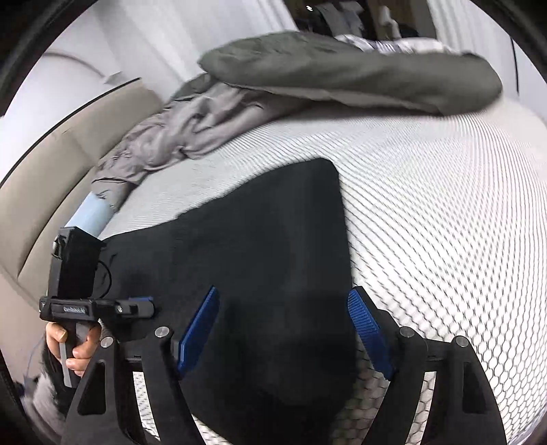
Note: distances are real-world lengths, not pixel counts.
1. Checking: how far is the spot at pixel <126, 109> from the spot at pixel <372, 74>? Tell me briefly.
197.9 centimeters
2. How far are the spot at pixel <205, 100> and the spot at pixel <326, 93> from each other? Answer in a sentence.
My estimate is 43.6 centimeters.
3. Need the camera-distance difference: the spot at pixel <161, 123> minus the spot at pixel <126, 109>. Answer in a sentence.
My estimate is -38.1 centimeters.
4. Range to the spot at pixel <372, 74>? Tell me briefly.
About 31.7 centimeters.
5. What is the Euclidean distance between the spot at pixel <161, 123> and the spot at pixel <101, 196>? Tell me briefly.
Roughly 49.6 centimeters in a straight line.
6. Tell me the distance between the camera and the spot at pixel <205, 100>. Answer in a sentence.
I'd estimate 60.0 centimeters.
